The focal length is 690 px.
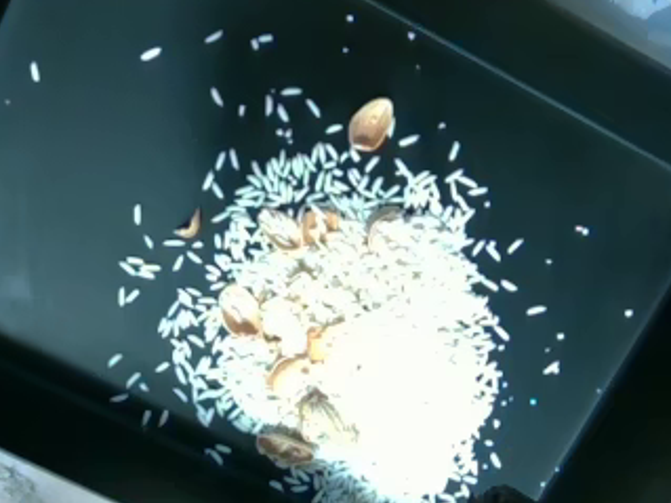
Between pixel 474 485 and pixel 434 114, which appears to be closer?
pixel 434 114

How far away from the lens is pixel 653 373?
26.1 cm

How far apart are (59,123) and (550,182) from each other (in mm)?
170

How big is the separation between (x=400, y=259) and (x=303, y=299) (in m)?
0.037

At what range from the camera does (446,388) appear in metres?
0.256

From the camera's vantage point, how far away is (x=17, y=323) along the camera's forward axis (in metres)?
0.226

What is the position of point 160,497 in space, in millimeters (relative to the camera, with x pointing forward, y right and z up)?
(213, -57, -80)

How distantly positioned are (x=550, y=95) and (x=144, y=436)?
18.4cm

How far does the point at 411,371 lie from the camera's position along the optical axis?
253mm

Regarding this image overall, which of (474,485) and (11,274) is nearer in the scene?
(11,274)

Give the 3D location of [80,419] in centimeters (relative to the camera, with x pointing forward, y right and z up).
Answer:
(22.8, -9.0, -6.0)

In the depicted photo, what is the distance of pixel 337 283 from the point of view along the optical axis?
0.798 feet

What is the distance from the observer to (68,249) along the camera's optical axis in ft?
0.741

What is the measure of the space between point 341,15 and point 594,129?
0.314ft

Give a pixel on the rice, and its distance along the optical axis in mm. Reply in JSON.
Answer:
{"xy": [379, 356], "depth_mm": 249}

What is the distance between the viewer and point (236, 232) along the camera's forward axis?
0.235 m

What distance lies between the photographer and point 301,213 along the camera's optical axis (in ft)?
0.783

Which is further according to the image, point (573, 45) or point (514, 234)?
point (514, 234)
